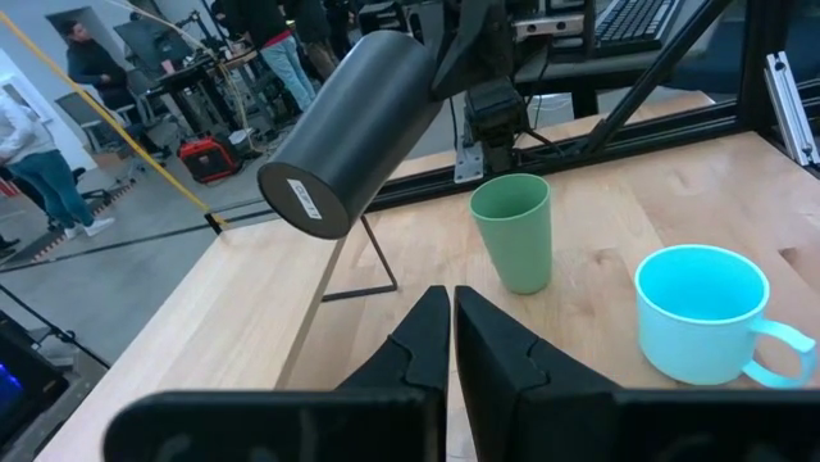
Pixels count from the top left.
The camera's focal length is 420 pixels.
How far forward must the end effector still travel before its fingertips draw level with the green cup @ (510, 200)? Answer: 14.4 inches forward.
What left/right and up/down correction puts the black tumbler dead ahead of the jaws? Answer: Move the gripper 1.5 inches left and 1.4 inches up.
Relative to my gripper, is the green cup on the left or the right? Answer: Right.
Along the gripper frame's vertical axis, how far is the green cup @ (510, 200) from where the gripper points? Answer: The up/down move of the end effector in its own frame that lines it up with the green cup @ (510, 200) is 2.8 inches down.
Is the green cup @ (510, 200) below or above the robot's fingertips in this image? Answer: The green cup @ (510, 200) appears above the robot's fingertips in the image.
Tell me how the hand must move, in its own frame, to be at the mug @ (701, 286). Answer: The fingertips will meet the mug @ (701, 286) after a gripper-frame move of 9.3 inches right, 4.2 inches down and 8.7 inches forward.
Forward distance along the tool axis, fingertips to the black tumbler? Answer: I'd say 5.8 inches.
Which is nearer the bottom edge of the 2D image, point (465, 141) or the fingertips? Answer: The fingertips are closer to the bottom edge than point (465, 141).
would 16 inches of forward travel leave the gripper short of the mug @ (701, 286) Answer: no
